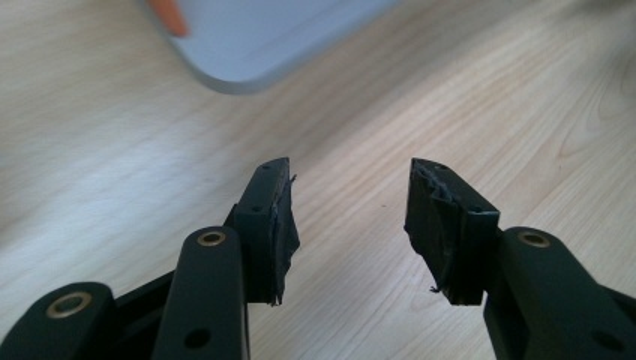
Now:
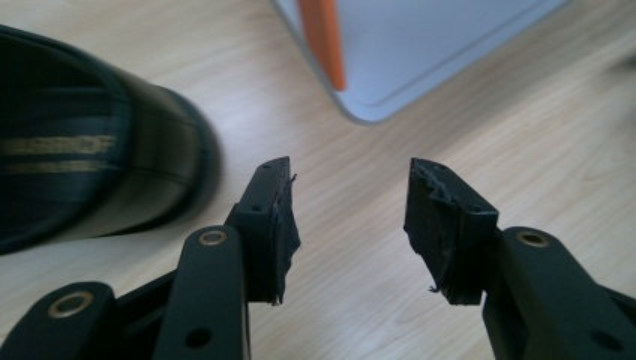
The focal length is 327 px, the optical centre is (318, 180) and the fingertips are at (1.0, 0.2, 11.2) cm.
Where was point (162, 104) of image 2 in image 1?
out of view
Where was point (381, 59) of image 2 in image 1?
out of view
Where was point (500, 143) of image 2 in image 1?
[443, 112]
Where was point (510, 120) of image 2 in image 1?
[453, 82]
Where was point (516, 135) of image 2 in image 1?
[465, 101]
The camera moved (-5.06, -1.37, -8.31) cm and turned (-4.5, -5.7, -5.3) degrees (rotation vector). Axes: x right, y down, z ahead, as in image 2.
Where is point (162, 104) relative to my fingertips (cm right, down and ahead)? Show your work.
Match in image 1: out of view, so can't triangulate
Estimated depth ≈ 15.3 cm
Right of the camera = (x - centre x) × depth / focal length = (162 - 318) × 15.3 / 327 = -7.3 cm
Down from the camera = (y - centre y) × depth / focal length = (104 - 180) × 15.3 / 327 = -3.6 cm
Offset = (right, down, depth) - fingertips = (-7.3, -3.6, 15.3) - (1.0, 0.2, 11.2) = (-8.3, -3.8, 4.1) cm
If I closed now, would that point be between the fingertips? no
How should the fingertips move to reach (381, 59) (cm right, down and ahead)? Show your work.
Match in image 1: out of view, so can't triangulate
Estimated depth ≈ 22.3 cm
Right of the camera = (x - centre x) × depth / focal length = (381 - 318) × 22.3 / 327 = 4.3 cm
Down from the camera = (y - centre y) × depth / focal length = (59 - 180) × 22.3 / 327 = -8.3 cm
Offset = (right, down, depth) - fingertips = (4.3, -8.3, 22.3) - (1.0, 0.2, 11.2) = (3.3, -8.5, 11.1) cm
If I closed now, would that point be between the fingertips? no
